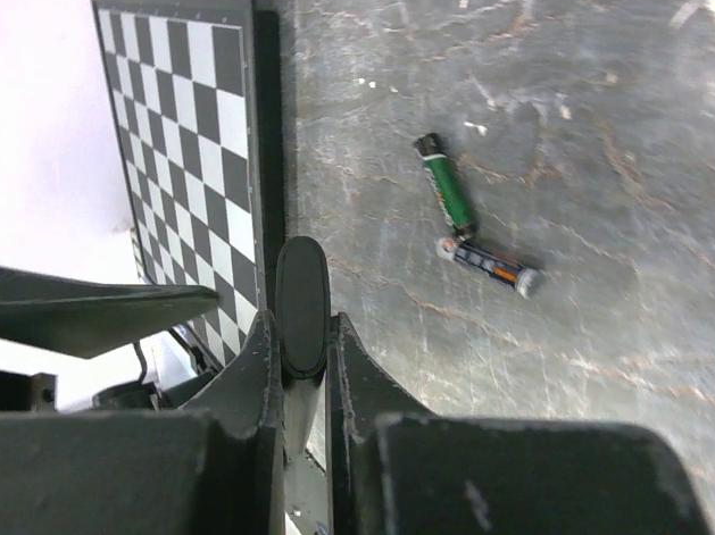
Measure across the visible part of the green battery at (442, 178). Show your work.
Actual size ≈ 4.3 cm
Endpoints: (424, 135), (468, 238)
Size in pixels = √((468 − 424)² + (238 − 135)²) = 112 px
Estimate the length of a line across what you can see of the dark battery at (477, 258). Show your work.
Actual size ≈ 4.2 cm
Endpoints: (438, 240), (536, 286)
Size in pixels = √((536 − 438)² + (286 − 240)²) = 108 px
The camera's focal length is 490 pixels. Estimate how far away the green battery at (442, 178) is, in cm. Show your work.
Depth = focal length × actual size ÷ size in pixels = 490 × 4.3 ÷ 112 = 18.8 cm
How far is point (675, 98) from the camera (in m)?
0.126
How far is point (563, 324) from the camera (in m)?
0.172
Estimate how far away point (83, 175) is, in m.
0.621
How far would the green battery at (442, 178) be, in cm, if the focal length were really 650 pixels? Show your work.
Depth = focal length × actual size ÷ size in pixels = 650 × 4.3 ÷ 112 = 25.0 cm
